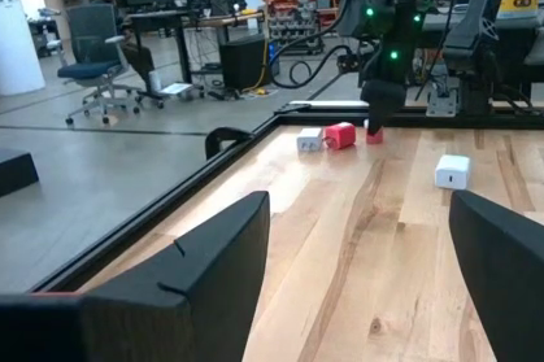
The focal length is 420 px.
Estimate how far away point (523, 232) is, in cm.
7.8
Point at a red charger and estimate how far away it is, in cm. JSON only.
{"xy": [339, 134], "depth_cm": 67.4}
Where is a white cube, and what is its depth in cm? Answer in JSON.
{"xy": [455, 165], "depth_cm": 52.2}
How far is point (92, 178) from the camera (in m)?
2.823
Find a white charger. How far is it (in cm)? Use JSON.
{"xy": [310, 136], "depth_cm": 67.9}
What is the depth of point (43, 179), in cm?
285.7
